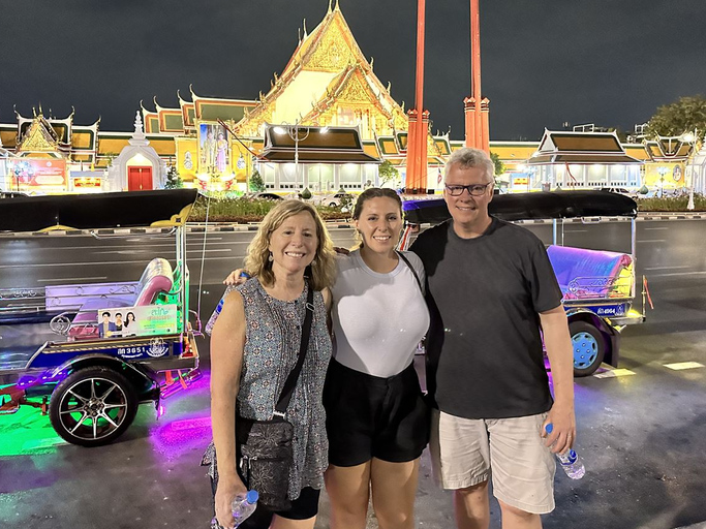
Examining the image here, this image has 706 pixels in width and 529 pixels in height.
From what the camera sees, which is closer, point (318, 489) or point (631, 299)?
point (318, 489)

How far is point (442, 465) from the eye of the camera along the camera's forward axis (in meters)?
2.74

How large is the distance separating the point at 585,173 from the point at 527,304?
52467 millimetres

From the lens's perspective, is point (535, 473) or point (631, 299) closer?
point (535, 473)

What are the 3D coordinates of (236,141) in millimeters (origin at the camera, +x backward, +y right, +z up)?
(-41705, -8099, 8571)

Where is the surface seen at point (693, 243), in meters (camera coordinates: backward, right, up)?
(-19.10, 10.89, 0.68)

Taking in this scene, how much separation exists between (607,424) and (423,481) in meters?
1.89

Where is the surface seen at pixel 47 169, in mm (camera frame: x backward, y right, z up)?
(-41265, -20937, 6474)

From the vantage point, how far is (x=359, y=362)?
254 cm

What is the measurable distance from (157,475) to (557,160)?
48349mm

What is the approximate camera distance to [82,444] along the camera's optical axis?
4.62 m

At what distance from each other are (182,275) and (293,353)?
2914mm

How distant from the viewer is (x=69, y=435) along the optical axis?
4579mm

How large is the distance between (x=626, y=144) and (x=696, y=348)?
5227 cm

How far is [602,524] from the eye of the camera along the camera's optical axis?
11.4 ft

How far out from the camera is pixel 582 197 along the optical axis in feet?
20.9

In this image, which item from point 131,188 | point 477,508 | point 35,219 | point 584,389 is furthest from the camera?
point 131,188

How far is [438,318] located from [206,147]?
40.1m

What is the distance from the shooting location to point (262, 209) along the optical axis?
98.1 ft

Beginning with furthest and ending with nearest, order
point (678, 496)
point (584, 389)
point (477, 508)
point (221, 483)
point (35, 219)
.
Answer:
point (584, 389)
point (35, 219)
point (678, 496)
point (477, 508)
point (221, 483)

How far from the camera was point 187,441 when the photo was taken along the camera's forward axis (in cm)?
480

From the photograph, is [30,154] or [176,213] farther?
[30,154]

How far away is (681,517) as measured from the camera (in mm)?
3542
